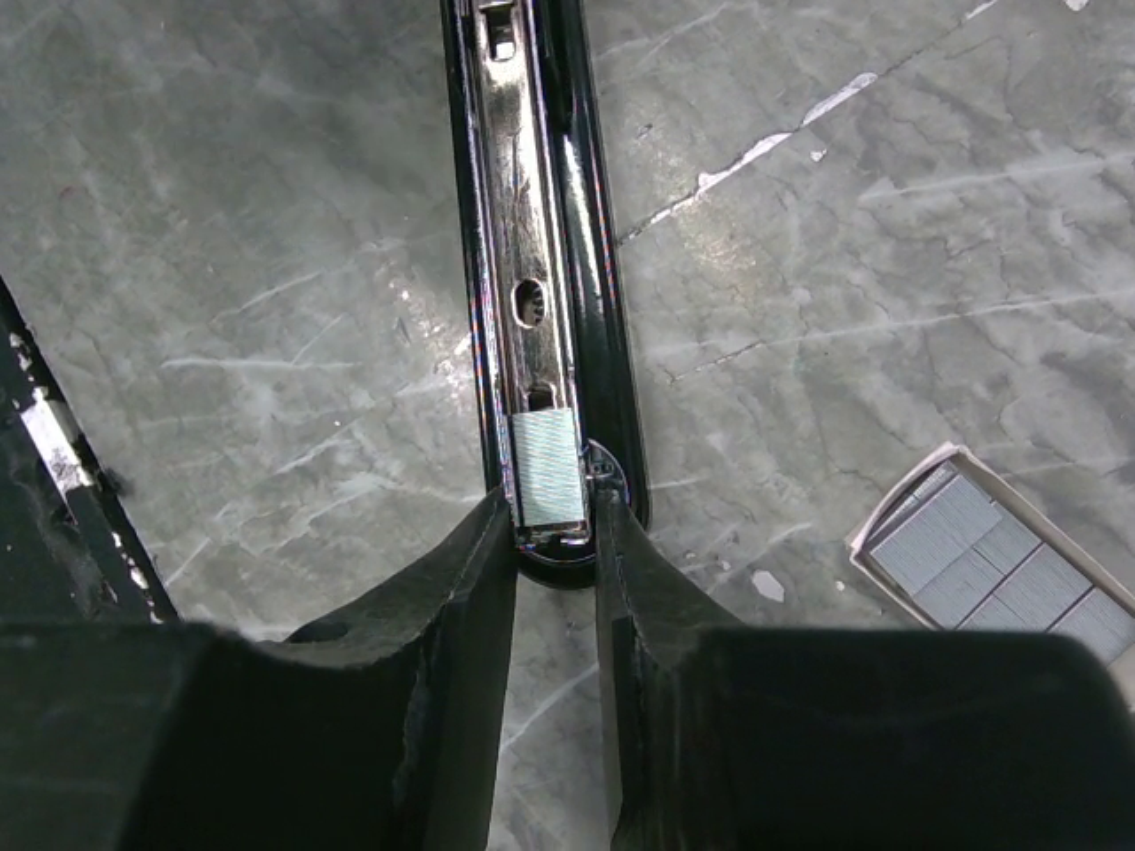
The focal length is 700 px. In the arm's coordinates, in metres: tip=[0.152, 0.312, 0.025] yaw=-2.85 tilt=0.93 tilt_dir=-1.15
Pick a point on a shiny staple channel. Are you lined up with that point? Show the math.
Shiny staple channel: at (529, 266)
Spot straight below the gripper: (555, 508)
Error right in the image ≈ -0.006 m
Error up in the image ≈ 0.052 m
Image right, in the arm's axes = (cos(yaw), sin(yaw)) = (cos(-2.85), sin(-2.85)) = (-0.958, -0.287)
Image up, in the arm's axes = (-sin(yaw), cos(yaw)) = (0.287, -0.958)
Move = error right × image right + error up × image up = -0.006 × (-0.958, -0.287) + 0.052 × (0.287, -0.958) = (0.021, -0.048) m
Goal = tip + move = (0.152, 0.312) + (0.021, -0.048) = (0.173, 0.264) m
Length of the move = √(0.021² + (-0.048)²) = 0.052 m
Lined up (within 0.02 m)? 0.052 ≥ 0.02, so no
